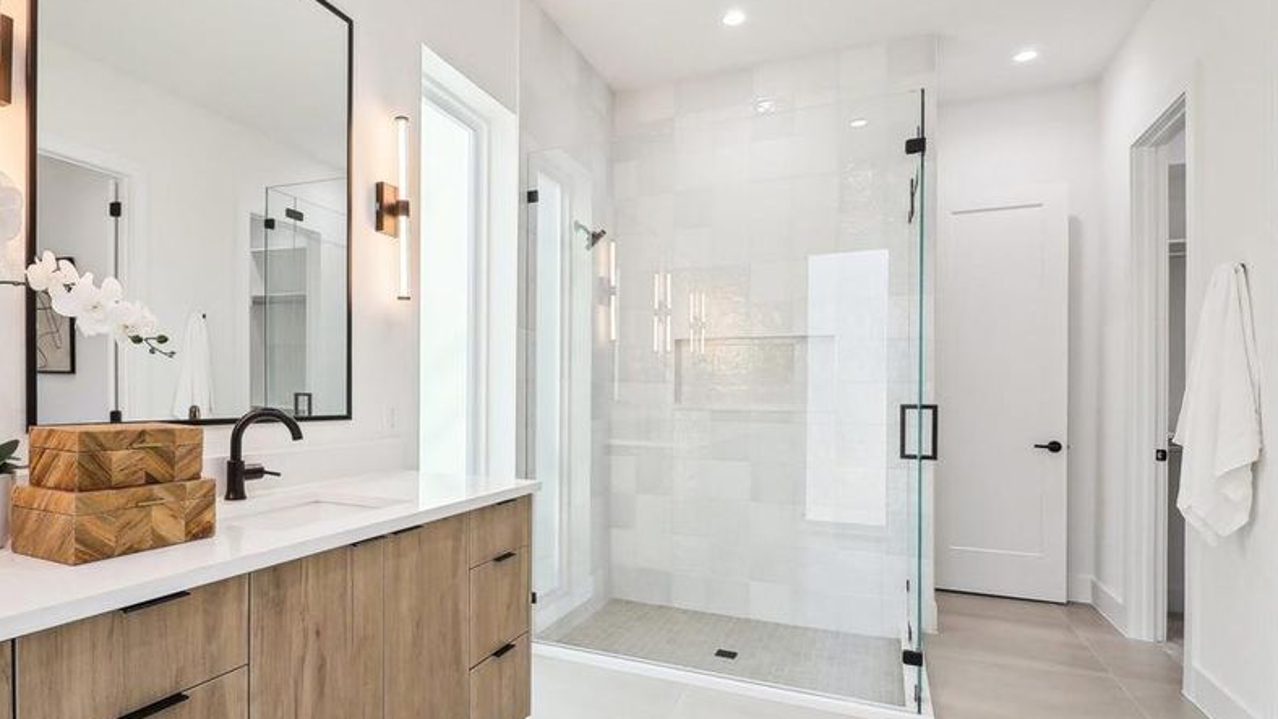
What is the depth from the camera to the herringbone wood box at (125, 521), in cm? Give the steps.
Edges: (9, 525), (217, 519)
Actual size parallel to the image plane ≈ 32.1 cm
Apparent size = √((217 - 9)² + (525 - 519)²) = 208 px
Focal length ≈ 710 px
Distance from the camera = focal length · actual size / apparent size = 710 · 32.1 / 208 = 109.6 cm
